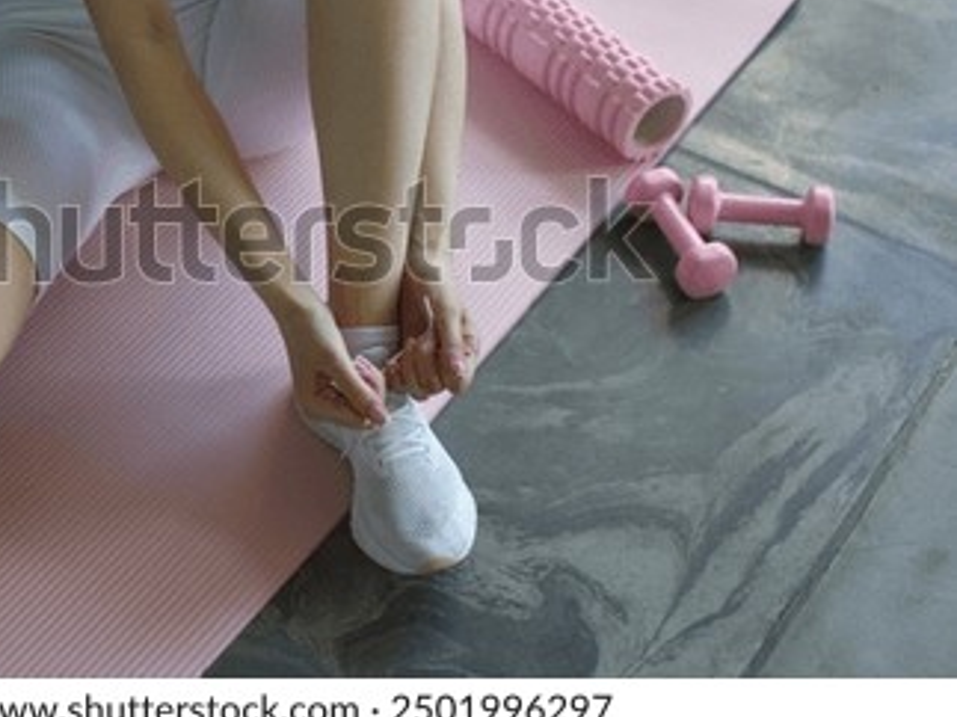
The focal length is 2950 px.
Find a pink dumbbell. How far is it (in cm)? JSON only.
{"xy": [762, 208], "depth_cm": 321.5}
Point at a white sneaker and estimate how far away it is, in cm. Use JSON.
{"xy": [404, 493], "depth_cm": 287.3}
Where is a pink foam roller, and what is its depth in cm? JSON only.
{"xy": [570, 54], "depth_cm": 329.1}
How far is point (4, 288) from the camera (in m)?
2.860
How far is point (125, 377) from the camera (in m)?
3.082
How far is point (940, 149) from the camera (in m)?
3.339
